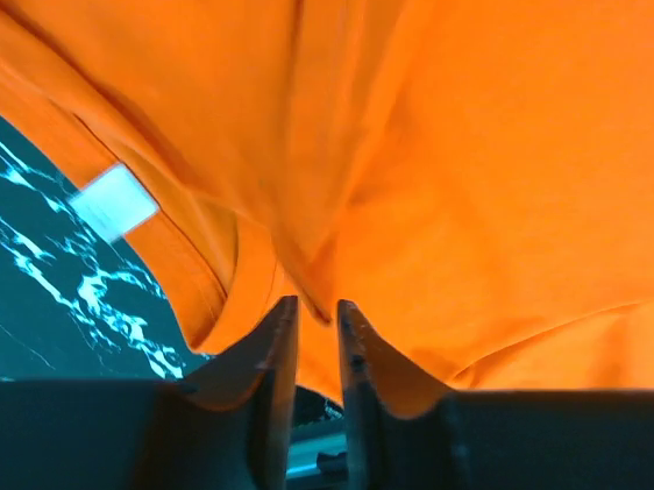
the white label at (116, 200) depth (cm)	20.4
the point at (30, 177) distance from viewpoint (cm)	21.7
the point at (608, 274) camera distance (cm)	19.8
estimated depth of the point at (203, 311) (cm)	23.6
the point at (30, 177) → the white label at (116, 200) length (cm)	5.2
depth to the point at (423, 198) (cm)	19.2
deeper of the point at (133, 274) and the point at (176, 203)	point at (133, 274)
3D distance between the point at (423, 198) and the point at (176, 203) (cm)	11.1
